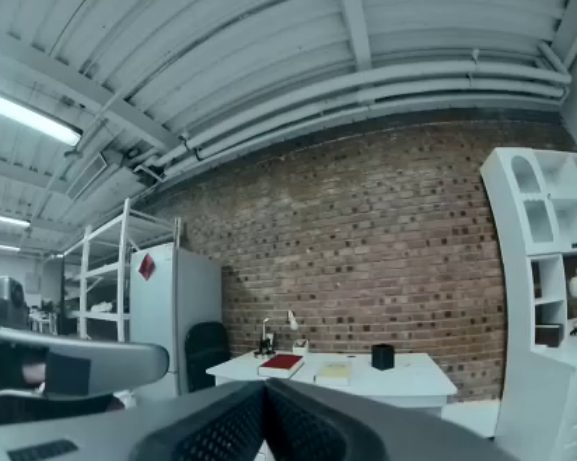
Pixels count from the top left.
Question: If I'm looking through this camera, how far away is the red book near (283,363)? A rough figure will do.
Answer: About 0.9 m from the camera.

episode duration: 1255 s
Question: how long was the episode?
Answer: The episode lasted 1255 s.

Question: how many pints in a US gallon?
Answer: There are 8 US pints in a US gallon.

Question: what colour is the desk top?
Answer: White

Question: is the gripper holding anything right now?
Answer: No, nothing is visible between the gripper's fingers.

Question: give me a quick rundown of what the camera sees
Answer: It's an indoor space with a brick wall and a pale corrugated ceiling with pipes running across it. A white desk against the wall has a lamp, books and a dark container on it, with a black chair beside it. There's a tall pale cabinet or fridge and metal shelving on the left, and a white shelving unit on the right.

